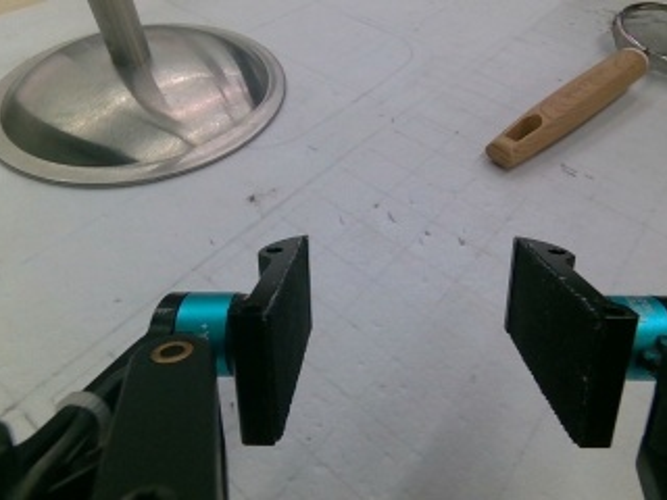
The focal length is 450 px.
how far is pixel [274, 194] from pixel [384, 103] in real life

0.088 meters

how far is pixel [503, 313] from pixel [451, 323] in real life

0.020 meters

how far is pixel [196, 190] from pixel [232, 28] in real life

0.150 meters

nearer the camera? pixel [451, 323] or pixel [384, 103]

pixel [451, 323]

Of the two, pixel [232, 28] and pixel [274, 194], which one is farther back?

pixel [232, 28]

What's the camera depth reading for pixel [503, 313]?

0.159 meters

